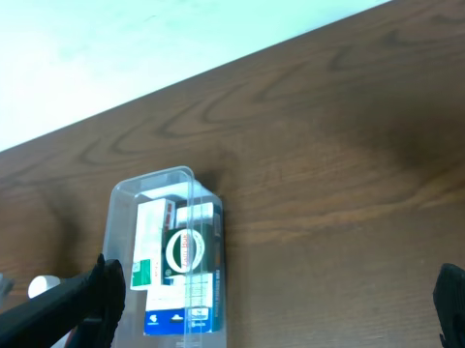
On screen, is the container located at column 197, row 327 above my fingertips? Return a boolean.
false

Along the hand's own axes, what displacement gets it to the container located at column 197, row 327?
left by 0.103 m, down by 0.265 m and forward by 0.201 m

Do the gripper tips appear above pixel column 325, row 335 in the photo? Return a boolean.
true

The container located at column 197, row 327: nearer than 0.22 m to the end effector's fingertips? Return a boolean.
false

